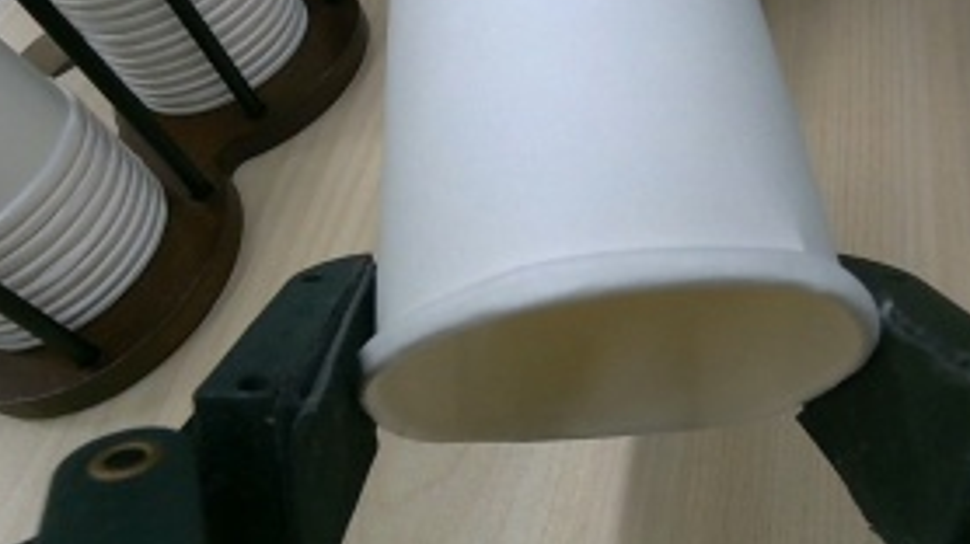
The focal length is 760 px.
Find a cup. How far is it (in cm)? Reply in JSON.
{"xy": [587, 109], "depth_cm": 6.8}
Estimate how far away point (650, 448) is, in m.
0.181
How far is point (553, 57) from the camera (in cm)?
7.1
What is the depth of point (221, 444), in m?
0.068
